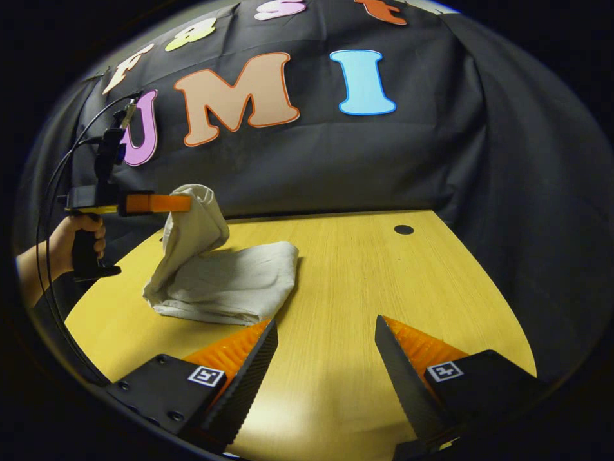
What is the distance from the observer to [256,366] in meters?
0.086

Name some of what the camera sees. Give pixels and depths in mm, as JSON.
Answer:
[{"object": "lifted trousers", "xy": [220, 276], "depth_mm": 375}, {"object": "worktop", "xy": [361, 276], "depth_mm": 380}]

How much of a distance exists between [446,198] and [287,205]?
52.5 cm

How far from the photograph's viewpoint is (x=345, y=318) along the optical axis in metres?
0.292

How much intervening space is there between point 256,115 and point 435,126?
20.45 inches

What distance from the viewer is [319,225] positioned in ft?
1.967

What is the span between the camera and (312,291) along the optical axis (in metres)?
0.362

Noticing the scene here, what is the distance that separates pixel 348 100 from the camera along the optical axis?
1.490ft

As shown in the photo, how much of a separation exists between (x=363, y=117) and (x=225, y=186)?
1.639ft

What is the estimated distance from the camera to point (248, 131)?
53.7 cm

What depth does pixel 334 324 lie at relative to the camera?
0.933 feet

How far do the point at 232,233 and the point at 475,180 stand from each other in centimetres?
81.3

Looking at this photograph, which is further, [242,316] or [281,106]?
[281,106]

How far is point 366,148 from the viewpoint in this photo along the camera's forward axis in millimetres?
519

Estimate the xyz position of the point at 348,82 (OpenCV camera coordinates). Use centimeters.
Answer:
(10.4, -47.1, 42.8)

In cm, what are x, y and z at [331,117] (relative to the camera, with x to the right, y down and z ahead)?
(6.1, -35.8, 49.1)

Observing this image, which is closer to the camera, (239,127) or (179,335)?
(179,335)

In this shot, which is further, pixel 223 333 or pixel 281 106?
pixel 281 106
